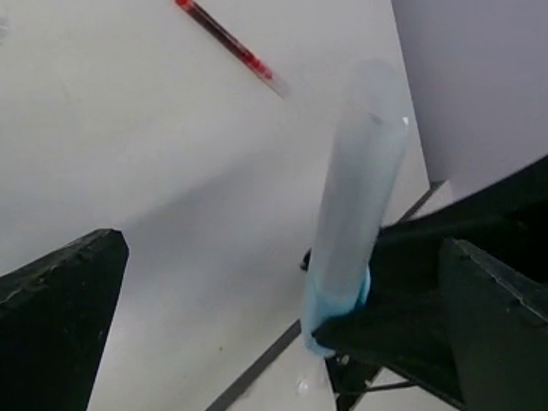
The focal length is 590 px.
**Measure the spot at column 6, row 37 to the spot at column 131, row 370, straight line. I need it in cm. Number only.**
21.5

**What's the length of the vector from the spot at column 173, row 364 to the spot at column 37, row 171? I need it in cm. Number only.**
16.3

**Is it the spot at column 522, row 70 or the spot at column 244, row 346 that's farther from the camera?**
spot at column 522, row 70

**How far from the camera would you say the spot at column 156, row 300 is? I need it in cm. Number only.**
40.3

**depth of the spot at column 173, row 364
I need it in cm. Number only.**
41.2

